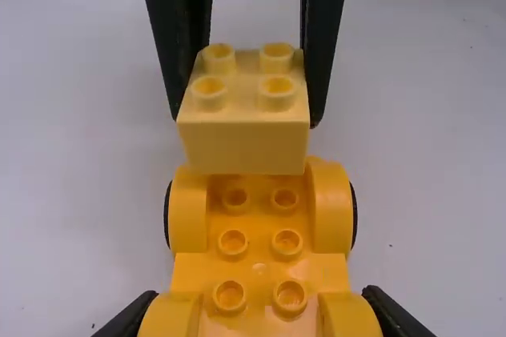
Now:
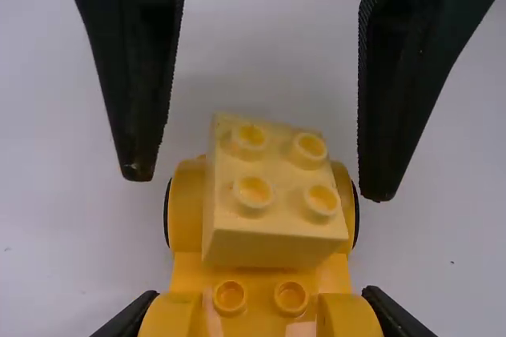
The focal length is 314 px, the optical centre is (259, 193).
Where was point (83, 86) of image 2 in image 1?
[31, 104]
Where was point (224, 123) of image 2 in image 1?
moved
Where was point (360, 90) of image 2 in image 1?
moved
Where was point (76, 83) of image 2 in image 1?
[24, 102]
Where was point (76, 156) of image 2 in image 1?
[22, 174]
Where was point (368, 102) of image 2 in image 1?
moved
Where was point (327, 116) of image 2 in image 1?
hidden
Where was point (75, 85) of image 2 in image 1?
[23, 104]
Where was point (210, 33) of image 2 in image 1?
hidden
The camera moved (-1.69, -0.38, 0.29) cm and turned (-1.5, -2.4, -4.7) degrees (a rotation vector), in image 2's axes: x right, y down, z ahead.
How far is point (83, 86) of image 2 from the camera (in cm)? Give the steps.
Same point in image 1: (31, 104)
Lens distortion: small
Without the rotation = (31, 104) rotated by (1.5, 2.4, 4.7) degrees = (57, 80)
Parallax in x = 57 - 83 = -26 px
Pixels from centre = 57 - 259 = -202 px
Depth = (focal length · move right - pixels from centre · move ahead) / parallax = (314 · (-1.69) - (-202) · 0.29) / (-26) = (-530.66 - (-58.58)) / (-26) = -472.08 / (-26) = 18.2 cm
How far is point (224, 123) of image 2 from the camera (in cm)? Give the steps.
Same point in image 1: it moved, so can't triangulate
Estimated depth ≈ 8.4 cm
